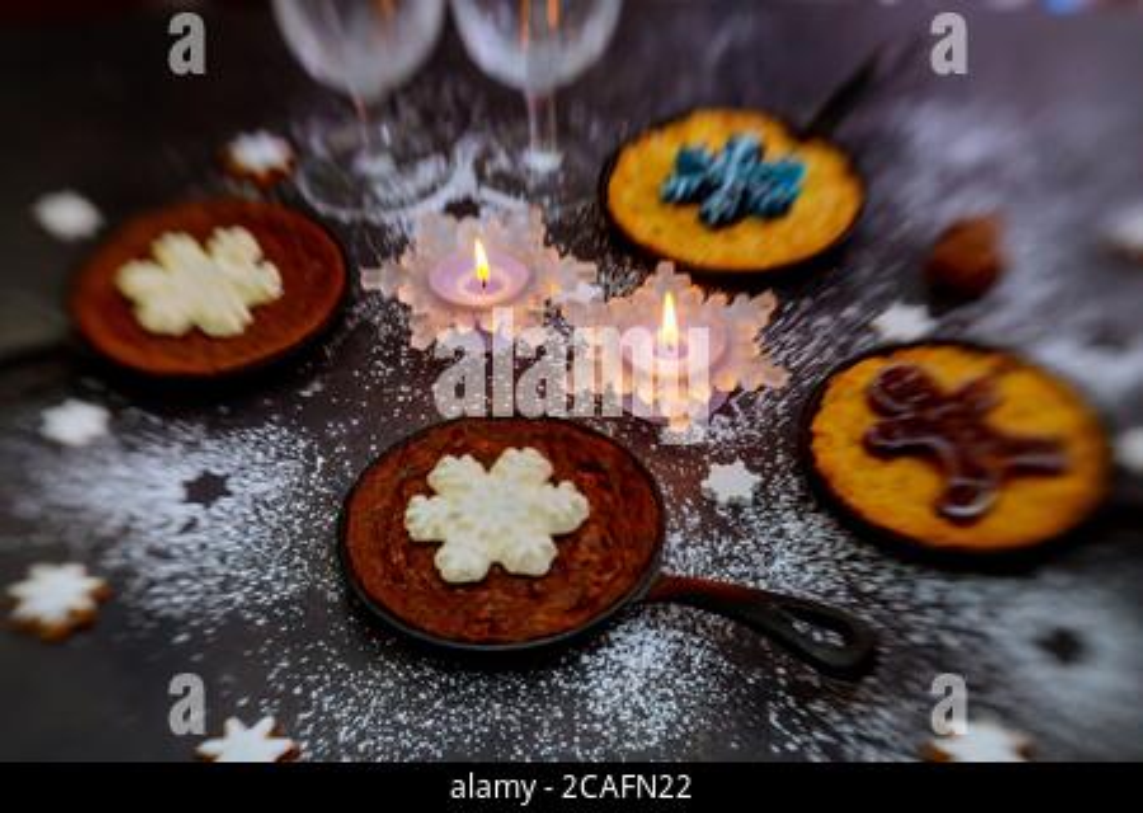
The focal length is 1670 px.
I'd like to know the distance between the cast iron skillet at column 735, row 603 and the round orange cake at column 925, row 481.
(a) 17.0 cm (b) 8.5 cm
(b) 8.5 cm
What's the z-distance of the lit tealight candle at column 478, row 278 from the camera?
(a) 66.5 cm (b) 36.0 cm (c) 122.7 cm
(a) 66.5 cm
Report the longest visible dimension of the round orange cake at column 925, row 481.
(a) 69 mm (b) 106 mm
(b) 106 mm
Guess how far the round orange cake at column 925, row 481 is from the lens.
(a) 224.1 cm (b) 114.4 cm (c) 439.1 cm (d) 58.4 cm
(d) 58.4 cm
